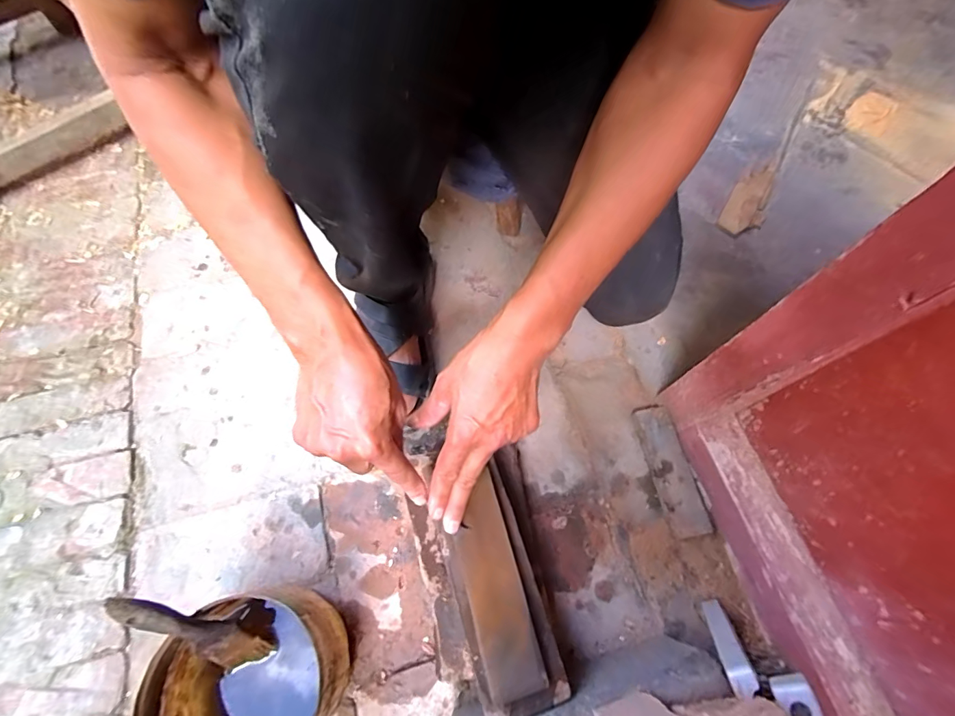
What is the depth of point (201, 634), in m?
0.38
